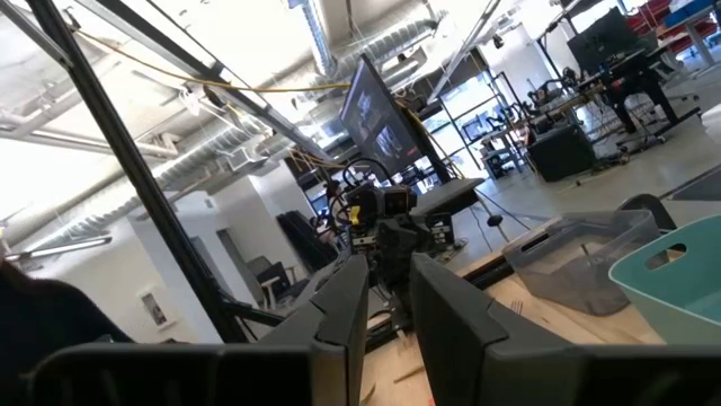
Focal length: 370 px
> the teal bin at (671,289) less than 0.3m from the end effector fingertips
No
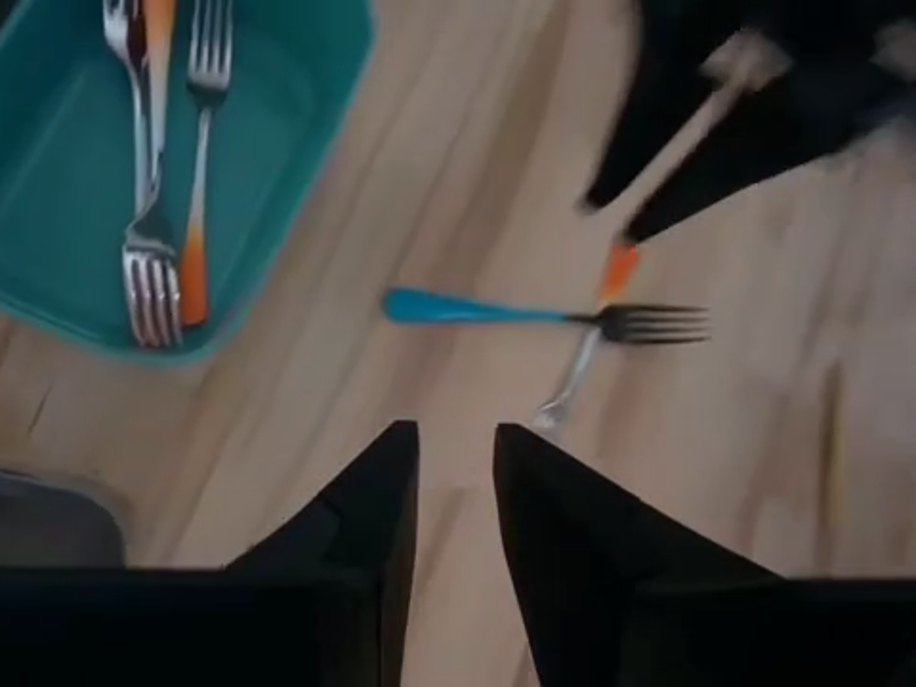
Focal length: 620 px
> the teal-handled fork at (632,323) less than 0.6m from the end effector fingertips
Yes
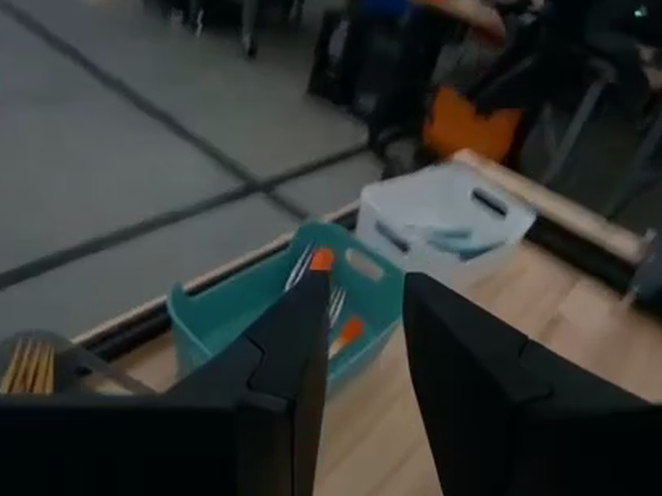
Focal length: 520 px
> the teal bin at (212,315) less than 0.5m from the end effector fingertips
Yes
